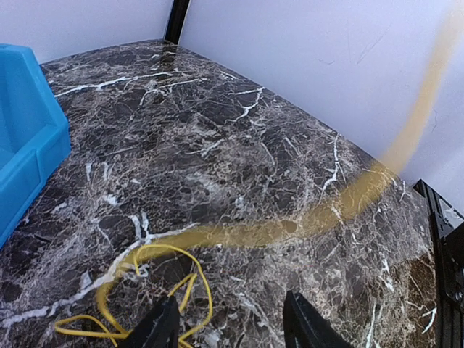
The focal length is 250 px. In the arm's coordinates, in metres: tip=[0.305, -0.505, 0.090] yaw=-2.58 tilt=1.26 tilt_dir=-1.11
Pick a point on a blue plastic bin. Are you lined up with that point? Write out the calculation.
Blue plastic bin: pixel (34, 126)
Going straight down, the gripper lands at: (196, 336)
Gap right in the image ≈ -0.160 m
Gap up in the image ≈ 0.112 m
Image right, in the arm's axes = (cos(yaw), sin(yaw)) = (cos(-2.58), sin(-2.58)) = (-0.846, -0.533)
Image up, in the arm's axes = (-sin(yaw), cos(yaw)) = (0.533, -0.846)
Move = gap right × image right + gap up × image up = -0.160 × (-0.846, -0.533) + 0.112 × (0.533, -0.846) = (0.195, -0.009) m
Target = tip + move = (0.305, -0.505) + (0.195, -0.009) = (0.500, -0.514) m
Length of the move = √(0.195² + (-0.009)²) = 0.195 m
Lined up (within 0.02 m)? 0.195 ≥ 0.02, so no
